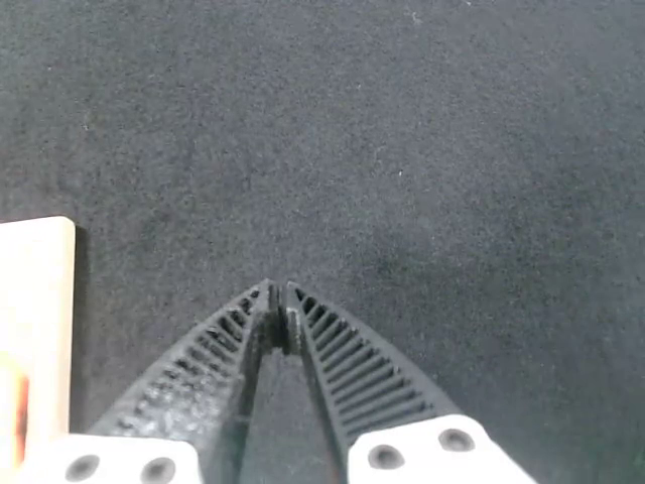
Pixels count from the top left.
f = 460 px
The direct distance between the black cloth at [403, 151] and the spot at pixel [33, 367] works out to 17.1 cm.
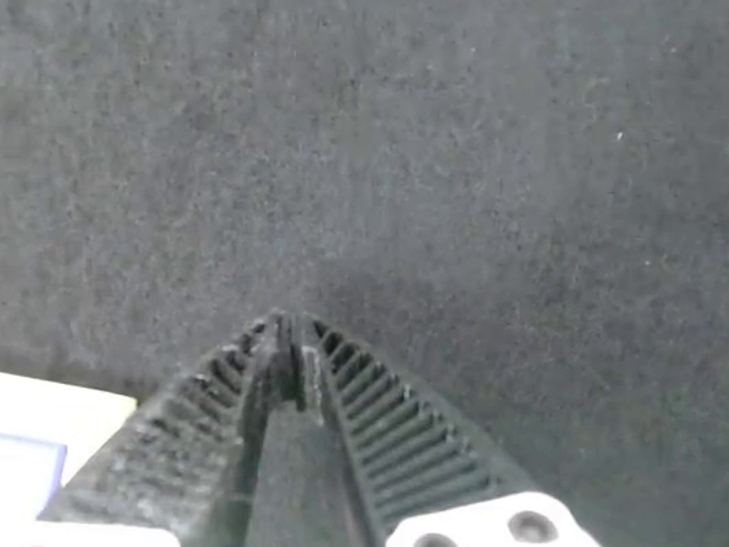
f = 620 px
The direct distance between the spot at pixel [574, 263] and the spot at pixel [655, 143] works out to 3.6 cm.
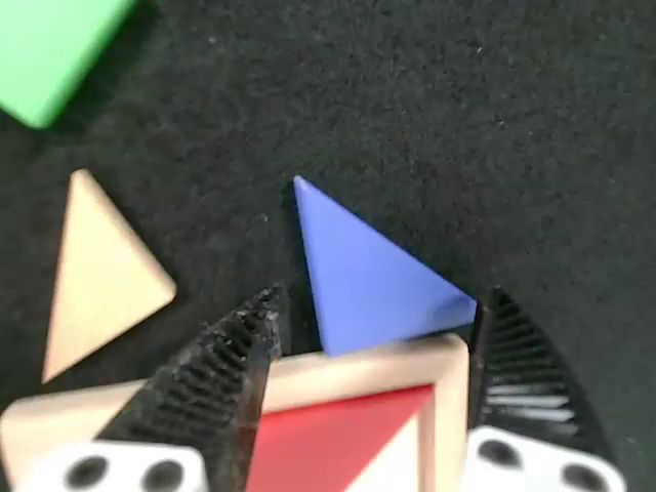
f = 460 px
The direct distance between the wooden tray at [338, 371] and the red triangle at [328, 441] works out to 2.1 cm.
